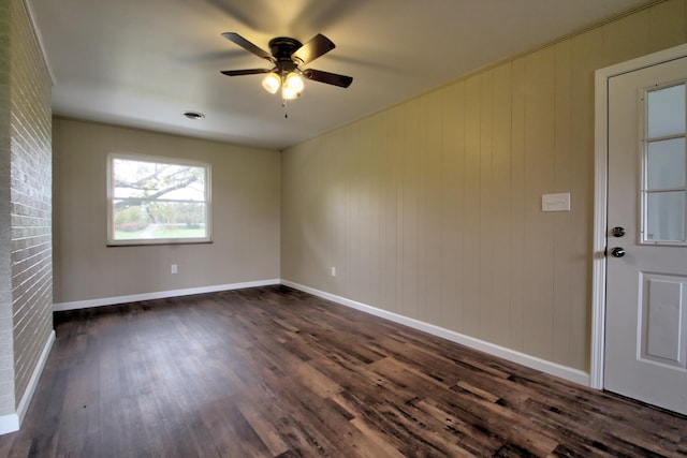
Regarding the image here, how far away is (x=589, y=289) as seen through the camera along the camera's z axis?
215 cm

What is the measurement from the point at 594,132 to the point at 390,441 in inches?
90.5

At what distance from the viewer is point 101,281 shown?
4250 mm

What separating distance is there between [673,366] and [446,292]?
59.7 inches

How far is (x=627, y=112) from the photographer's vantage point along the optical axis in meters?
1.99

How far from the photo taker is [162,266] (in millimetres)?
4676

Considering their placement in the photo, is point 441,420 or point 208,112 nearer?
point 441,420

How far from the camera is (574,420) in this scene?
5.86 feet

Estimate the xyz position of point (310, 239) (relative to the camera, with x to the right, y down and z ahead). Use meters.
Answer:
(-0.52, 0.17, 5.00)

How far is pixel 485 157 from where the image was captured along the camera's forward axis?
106 inches

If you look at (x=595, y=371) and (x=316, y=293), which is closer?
(x=595, y=371)

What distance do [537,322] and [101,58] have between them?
3984mm

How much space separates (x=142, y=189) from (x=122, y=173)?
307 mm

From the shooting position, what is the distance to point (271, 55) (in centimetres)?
229

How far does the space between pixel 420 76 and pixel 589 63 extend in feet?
4.01

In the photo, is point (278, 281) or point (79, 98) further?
point (278, 281)

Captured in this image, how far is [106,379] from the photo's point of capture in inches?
90.1

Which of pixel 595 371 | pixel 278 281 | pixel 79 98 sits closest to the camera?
pixel 595 371

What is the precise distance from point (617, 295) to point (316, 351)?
223 cm

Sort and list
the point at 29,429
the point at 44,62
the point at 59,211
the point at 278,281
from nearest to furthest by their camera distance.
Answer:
1. the point at 29,429
2. the point at 44,62
3. the point at 59,211
4. the point at 278,281

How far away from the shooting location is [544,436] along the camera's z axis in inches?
65.6

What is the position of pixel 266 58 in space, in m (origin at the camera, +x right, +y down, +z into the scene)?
(-0.51, -1.14, 2.12)

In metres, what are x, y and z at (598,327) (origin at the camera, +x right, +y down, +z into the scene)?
(1.69, 0.65, 2.10)
